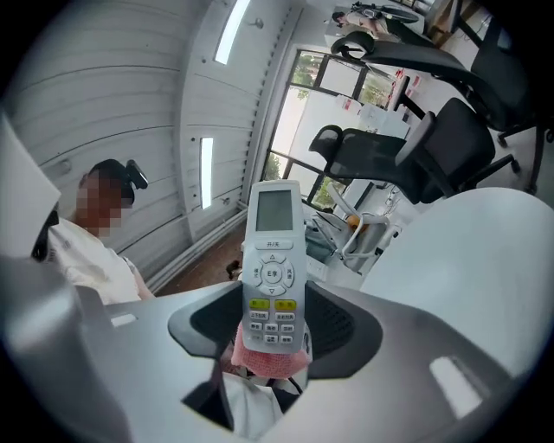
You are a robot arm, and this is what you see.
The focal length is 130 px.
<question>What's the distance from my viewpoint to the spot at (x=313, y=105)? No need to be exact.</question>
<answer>88 inches</answer>
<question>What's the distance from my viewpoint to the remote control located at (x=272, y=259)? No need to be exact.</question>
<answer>4 inches</answer>
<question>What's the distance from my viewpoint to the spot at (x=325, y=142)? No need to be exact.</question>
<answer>31 inches</answer>
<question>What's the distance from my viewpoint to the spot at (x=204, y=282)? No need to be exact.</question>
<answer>86 inches</answer>
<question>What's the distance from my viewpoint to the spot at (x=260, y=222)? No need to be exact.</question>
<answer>4 inches</answer>
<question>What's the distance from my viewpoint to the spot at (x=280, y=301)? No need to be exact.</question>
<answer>3 inches</answer>
